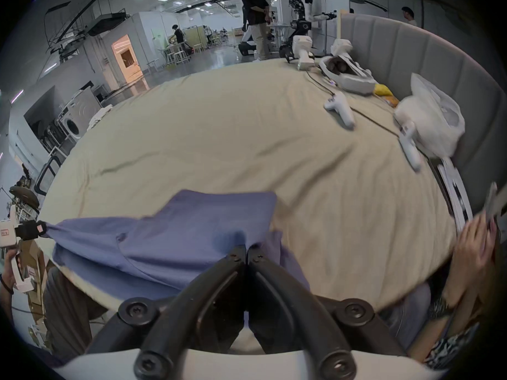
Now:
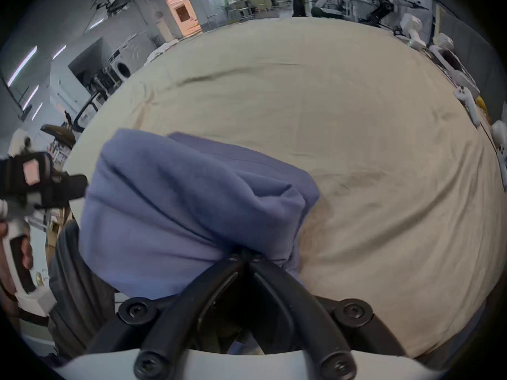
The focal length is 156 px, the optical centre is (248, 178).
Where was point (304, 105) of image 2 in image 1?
[146, 189]
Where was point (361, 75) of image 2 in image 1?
[190, 149]
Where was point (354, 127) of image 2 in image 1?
[164, 197]
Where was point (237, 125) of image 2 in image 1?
[121, 205]
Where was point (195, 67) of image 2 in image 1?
[111, 154]
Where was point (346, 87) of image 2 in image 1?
[173, 167]
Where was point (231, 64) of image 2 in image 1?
[127, 155]
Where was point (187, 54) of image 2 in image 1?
[110, 134]
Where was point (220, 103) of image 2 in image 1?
[117, 191]
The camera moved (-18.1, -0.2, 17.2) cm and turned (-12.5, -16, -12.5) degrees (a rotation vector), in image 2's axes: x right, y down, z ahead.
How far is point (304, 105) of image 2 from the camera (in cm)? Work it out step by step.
Match in image 1: (146, 189)
Lens distortion: too large to triangulate
Depth ≈ 15.2 cm
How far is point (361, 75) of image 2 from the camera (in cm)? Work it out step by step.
Match in image 1: (190, 149)
Lens distortion: too large to triangulate
Depth ≈ 16.0 cm
